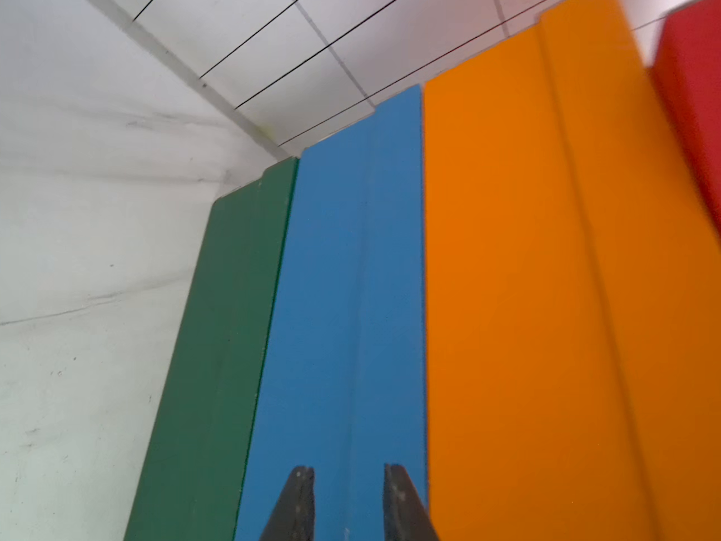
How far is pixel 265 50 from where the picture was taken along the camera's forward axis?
1.297 ft

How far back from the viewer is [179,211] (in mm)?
350

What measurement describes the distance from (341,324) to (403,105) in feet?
0.544

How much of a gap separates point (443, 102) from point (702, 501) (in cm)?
23.2

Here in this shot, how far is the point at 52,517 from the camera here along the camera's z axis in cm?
22.7

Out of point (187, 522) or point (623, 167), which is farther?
point (187, 522)

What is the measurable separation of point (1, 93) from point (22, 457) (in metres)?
0.230

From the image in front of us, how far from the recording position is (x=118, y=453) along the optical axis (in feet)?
0.875

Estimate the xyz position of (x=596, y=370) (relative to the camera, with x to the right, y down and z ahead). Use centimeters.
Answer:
(9.1, 3.7, 15.4)

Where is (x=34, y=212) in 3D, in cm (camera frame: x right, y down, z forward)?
(-23.1, -3.9, 24.7)

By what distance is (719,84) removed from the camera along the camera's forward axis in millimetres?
154

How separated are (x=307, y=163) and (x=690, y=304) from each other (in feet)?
0.876

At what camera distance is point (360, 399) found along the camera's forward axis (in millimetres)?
204

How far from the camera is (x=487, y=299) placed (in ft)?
0.621

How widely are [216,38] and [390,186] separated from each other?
0.897 ft

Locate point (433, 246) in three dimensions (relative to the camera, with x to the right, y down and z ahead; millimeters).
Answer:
(41, -13, 220)

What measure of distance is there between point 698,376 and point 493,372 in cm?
6.7

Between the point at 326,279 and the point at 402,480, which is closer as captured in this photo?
the point at 402,480

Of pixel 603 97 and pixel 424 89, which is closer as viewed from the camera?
pixel 603 97

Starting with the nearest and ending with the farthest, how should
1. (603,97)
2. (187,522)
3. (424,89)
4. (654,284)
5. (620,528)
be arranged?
(620,528) < (654,284) < (603,97) < (187,522) < (424,89)

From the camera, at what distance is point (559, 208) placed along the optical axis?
0.189m

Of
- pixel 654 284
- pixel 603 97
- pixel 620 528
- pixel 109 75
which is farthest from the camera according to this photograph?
pixel 109 75

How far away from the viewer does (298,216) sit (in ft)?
0.994
